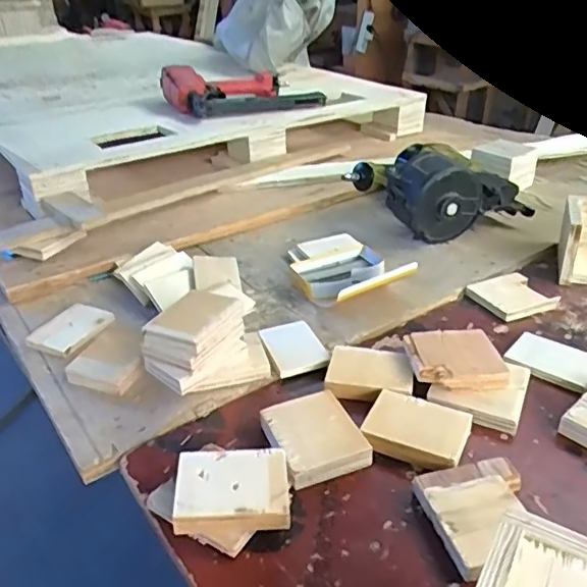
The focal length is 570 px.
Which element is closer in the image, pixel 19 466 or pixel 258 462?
pixel 258 462

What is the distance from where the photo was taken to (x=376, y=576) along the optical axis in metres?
0.433

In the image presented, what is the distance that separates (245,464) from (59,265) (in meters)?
0.494

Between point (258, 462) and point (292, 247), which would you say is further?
point (292, 247)

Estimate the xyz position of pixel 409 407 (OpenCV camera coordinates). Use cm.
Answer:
(11.2, 11.1, 55.7)

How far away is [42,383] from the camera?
0.642 meters

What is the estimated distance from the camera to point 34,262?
859mm

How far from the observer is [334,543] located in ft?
1.491

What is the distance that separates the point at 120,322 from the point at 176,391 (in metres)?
0.195

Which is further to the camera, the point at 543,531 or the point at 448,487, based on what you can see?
the point at 448,487

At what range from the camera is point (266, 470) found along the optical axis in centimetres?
47.3

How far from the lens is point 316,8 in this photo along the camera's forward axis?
5.280ft

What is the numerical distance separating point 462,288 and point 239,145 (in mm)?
571

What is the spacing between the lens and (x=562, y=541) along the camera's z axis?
1.137ft

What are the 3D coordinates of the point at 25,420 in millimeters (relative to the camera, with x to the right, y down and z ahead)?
(-639, 303, 1367)

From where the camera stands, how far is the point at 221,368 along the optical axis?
0.606 metres

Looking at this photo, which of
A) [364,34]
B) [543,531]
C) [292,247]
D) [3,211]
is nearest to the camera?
[543,531]

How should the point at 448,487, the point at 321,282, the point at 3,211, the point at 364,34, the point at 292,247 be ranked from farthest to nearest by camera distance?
the point at 364,34 → the point at 3,211 → the point at 292,247 → the point at 321,282 → the point at 448,487

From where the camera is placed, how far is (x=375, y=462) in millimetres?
525

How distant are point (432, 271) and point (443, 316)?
9.1 cm

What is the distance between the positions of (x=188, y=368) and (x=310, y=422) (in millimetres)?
133

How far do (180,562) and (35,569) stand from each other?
0.910m

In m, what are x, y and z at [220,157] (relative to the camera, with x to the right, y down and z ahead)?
(-0.153, -0.285, 1.201)
